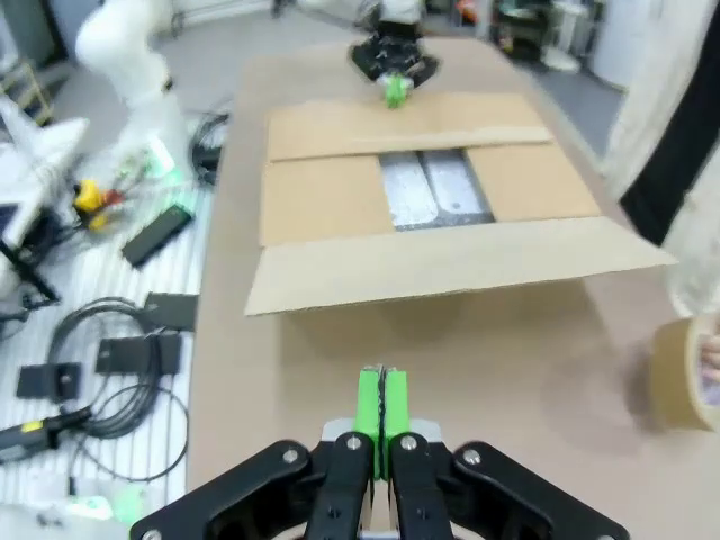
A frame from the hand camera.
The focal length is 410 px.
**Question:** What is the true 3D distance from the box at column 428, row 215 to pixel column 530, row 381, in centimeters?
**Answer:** ~20.4 cm

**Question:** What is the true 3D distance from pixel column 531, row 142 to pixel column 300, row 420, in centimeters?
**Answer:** ~40.6 cm

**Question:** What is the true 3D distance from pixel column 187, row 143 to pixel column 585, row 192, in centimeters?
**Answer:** ~76.9 cm

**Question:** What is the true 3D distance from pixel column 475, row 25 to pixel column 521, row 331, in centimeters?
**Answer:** ~327.4 cm

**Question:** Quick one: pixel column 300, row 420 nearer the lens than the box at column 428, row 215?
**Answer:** Yes

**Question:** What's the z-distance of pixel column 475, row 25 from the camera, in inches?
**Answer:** ~109.9 in

